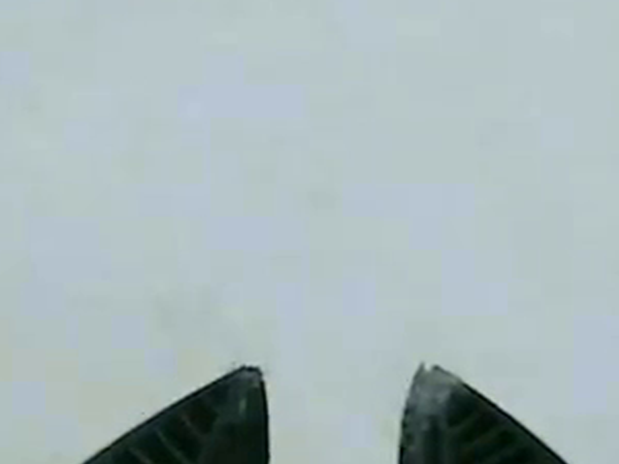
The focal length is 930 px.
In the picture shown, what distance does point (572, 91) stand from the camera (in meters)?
0.32

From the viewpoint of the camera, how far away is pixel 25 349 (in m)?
0.23

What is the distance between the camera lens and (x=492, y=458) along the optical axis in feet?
0.35

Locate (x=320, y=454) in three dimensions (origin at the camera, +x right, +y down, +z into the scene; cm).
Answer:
(0.3, 5.8, 24.1)

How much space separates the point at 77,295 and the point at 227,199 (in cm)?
5.1

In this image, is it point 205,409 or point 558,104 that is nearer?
point 205,409

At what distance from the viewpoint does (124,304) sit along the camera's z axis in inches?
9.57

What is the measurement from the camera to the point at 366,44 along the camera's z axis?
305 millimetres

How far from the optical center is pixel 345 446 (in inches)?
9.64

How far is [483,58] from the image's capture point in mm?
317

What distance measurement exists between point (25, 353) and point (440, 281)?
119 mm

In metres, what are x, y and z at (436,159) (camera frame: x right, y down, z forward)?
(0.040, -0.023, 0.293)

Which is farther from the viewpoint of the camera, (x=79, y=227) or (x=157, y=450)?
(x=79, y=227)

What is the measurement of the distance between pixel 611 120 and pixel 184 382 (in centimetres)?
17.7

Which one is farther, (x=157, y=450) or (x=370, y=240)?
(x=370, y=240)

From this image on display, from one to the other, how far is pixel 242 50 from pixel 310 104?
27 millimetres

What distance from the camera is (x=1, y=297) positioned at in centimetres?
23.4

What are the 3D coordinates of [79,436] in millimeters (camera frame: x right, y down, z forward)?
(-55, 49, 225)

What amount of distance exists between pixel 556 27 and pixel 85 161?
17.6 centimetres

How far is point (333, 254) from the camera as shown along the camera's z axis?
269mm

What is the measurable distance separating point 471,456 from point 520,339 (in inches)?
6.89
